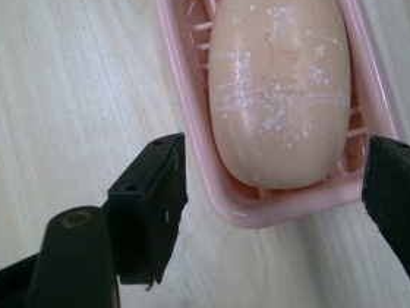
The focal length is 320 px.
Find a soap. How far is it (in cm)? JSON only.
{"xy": [278, 77], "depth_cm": 12.3}
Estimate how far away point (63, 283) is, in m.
0.050
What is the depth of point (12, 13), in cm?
17.7
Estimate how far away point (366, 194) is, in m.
0.096
